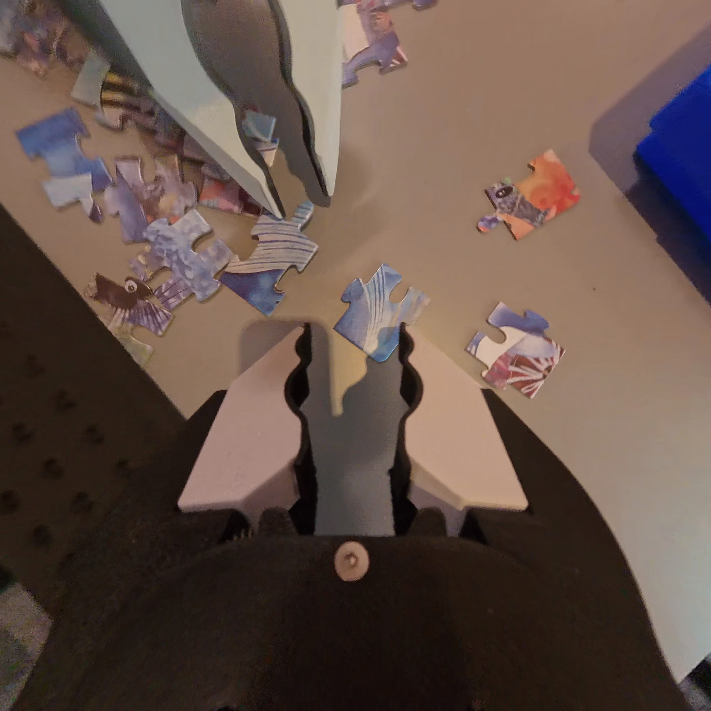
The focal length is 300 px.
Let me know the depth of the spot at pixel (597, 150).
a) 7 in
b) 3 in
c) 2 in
a) 7 in
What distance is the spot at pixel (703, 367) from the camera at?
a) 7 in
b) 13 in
a) 7 in
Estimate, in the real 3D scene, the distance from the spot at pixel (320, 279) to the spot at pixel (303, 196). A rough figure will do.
2 in
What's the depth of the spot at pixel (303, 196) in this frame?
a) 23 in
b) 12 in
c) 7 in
c) 7 in
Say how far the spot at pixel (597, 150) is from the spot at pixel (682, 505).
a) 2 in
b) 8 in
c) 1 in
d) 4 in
b) 8 in
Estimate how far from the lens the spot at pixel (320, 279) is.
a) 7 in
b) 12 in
a) 7 in
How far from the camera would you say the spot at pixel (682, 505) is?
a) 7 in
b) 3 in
a) 7 in
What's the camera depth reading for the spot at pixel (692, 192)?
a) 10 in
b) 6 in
b) 6 in
